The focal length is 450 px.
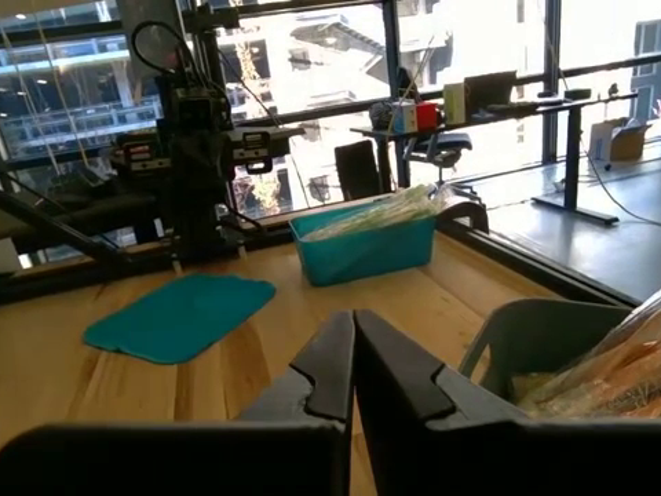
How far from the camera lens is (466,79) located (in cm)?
251.5

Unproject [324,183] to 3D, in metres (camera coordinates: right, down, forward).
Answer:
(-0.056, -0.543, 3.800)

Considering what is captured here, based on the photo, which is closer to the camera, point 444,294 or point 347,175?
point 444,294

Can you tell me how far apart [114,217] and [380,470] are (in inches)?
39.22

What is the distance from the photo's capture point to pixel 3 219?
87.1cm

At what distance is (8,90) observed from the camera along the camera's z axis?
3083 millimetres

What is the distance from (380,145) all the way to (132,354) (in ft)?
7.627

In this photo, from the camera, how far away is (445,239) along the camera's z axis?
2.253ft

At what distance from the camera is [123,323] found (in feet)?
1.807

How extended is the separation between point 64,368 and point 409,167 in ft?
11.437

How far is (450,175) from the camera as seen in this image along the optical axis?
400.4 cm

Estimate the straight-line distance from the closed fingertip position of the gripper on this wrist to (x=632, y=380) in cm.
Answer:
22.5

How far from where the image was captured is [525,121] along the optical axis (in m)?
4.110

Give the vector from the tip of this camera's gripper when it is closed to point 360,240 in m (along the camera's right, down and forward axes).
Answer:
(0.030, -0.028, 0.464)

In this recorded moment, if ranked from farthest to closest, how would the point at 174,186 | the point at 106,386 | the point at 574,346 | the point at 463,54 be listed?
the point at 463,54 → the point at 174,186 → the point at 106,386 → the point at 574,346

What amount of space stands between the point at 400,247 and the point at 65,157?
3481mm

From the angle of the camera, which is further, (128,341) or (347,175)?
(347,175)

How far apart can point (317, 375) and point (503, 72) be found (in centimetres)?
295.9

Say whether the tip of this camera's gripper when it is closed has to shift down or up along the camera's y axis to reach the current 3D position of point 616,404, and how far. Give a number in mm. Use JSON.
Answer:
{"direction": "down", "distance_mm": 67}

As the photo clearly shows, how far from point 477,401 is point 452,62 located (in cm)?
421.2

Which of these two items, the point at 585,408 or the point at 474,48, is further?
the point at 474,48

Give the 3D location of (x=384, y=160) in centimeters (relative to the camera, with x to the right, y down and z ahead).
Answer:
(32.6, -52.8, 271.4)

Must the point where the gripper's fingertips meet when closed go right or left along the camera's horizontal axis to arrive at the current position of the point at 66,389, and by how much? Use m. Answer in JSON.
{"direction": "left", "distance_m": 0.268}

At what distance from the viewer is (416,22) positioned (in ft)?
12.005

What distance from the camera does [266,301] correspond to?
0.564 metres

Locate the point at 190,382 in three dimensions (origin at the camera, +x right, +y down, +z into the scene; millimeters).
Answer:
(-133, 127, 418)

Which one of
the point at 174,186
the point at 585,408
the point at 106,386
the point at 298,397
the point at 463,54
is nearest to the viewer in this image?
the point at 298,397
